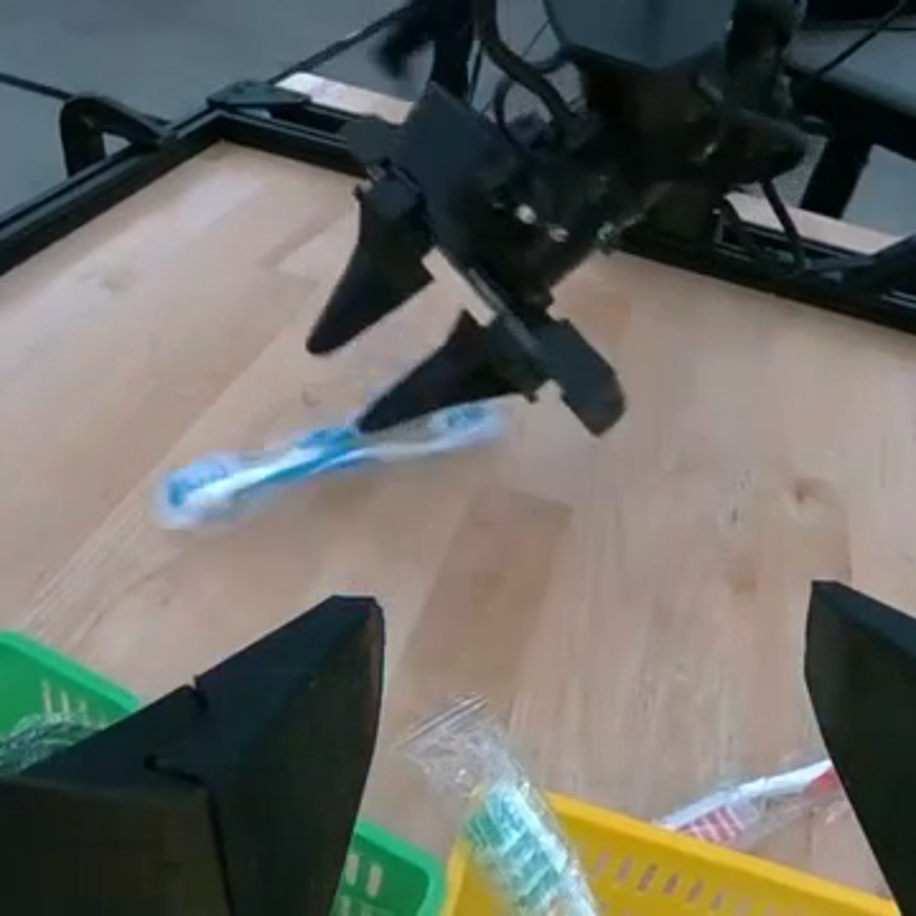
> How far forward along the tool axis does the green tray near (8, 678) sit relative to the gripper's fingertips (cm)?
10.3 cm.
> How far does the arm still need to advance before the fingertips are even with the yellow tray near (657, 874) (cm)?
8.2 cm.
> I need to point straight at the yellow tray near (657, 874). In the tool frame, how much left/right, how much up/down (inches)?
1.2 in right, 5.2 in down.
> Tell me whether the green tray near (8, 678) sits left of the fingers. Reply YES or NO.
YES.
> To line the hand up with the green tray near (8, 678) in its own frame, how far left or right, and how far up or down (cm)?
15.6 cm left, 8.2 cm down.
